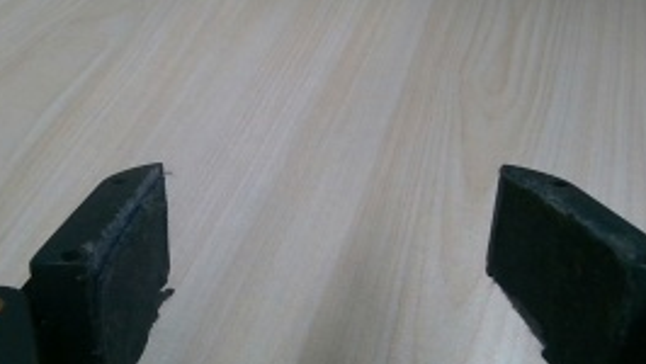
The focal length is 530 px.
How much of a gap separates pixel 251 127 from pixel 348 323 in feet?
0.269

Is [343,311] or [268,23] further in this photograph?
[268,23]

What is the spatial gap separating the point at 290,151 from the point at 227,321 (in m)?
0.067

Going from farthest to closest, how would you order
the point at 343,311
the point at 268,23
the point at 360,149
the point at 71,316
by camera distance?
1. the point at 268,23
2. the point at 360,149
3. the point at 343,311
4. the point at 71,316

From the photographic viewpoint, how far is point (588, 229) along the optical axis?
0.080 meters

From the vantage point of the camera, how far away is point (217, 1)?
0.790ft

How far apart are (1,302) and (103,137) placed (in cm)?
13.4

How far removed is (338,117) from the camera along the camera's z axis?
204 millimetres

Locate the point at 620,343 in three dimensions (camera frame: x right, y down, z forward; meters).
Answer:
(0.040, 0.022, 0.074)

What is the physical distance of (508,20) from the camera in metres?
0.247

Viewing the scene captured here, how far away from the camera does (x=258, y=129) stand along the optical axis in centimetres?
19.8

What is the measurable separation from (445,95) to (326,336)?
0.365 feet

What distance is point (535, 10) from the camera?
25.2 centimetres

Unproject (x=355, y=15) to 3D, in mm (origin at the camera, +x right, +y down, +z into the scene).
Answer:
(14, -76, 241)

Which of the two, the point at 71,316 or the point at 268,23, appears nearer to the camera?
the point at 71,316

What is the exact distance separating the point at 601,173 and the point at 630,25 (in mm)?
96

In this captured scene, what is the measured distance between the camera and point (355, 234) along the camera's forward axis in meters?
0.175

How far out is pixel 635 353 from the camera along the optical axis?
0.074 m

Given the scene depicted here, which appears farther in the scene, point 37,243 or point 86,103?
point 86,103

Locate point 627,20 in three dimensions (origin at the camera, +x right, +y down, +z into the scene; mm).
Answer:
(141, -75, 253)

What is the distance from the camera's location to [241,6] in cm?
23.9

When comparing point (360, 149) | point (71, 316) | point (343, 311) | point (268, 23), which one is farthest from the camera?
point (268, 23)
